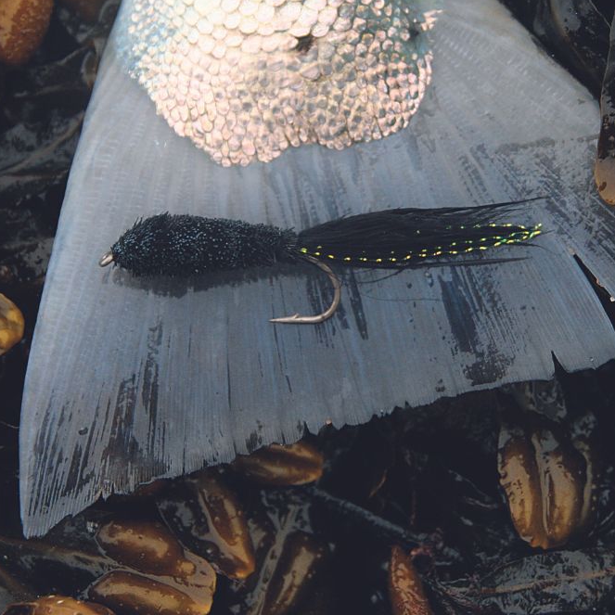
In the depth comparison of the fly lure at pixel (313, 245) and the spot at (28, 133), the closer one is the fly lure at pixel (313, 245).
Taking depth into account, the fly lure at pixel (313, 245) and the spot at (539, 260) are 3.7 centimeters apart.
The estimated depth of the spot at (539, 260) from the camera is 15.6 centimeters.
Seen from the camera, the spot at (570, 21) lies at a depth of 17.3 centimeters.
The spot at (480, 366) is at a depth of 15.1 centimeters.
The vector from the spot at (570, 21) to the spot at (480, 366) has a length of 6.7 centimeters.
